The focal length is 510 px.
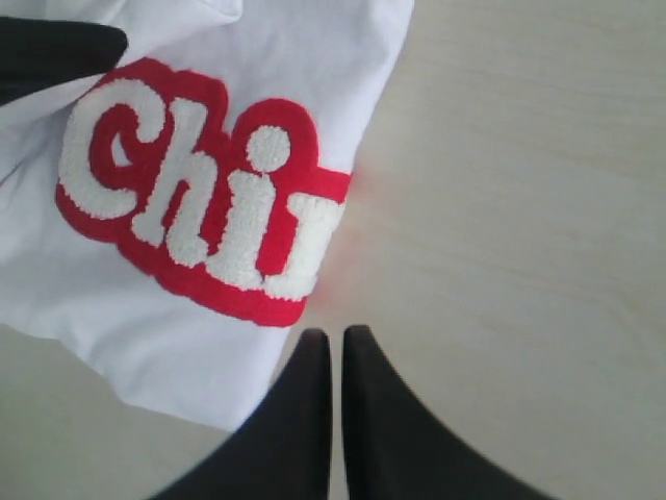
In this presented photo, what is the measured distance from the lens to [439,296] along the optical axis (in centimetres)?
20.1

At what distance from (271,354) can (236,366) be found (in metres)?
0.018

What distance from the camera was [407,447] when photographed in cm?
7.1

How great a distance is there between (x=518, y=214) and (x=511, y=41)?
0.062 metres

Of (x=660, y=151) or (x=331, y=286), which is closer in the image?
(x=660, y=151)

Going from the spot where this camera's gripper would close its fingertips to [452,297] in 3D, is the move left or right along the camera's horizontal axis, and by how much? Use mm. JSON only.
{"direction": "right", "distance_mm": 45}

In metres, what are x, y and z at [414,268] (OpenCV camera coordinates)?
(0.033, 0.016, 0.206)

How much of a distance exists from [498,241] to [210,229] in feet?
0.392

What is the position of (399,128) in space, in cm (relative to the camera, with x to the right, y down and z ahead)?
(2.7, -4.0, 20.8)

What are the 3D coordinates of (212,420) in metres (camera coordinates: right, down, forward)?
(-0.059, 0.095, 0.255)

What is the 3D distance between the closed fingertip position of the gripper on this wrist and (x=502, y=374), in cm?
9.4

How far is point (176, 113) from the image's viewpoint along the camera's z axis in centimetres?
24.2

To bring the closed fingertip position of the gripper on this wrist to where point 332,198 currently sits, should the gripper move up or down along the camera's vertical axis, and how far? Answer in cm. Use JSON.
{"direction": "up", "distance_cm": 4.6}

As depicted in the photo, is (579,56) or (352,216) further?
(352,216)

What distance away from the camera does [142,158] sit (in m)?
0.252

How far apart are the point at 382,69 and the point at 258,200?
7.2 centimetres

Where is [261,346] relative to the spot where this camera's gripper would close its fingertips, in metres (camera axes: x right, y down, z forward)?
(-0.033, 0.020, 0.110)

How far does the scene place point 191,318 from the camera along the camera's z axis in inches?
9.51

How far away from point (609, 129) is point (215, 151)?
15.4cm

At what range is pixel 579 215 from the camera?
0.175m

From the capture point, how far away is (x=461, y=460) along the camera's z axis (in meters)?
0.068

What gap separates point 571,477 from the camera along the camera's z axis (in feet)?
0.584

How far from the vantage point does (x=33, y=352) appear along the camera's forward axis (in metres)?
0.358

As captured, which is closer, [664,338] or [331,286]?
[664,338]

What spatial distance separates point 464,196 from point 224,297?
108mm
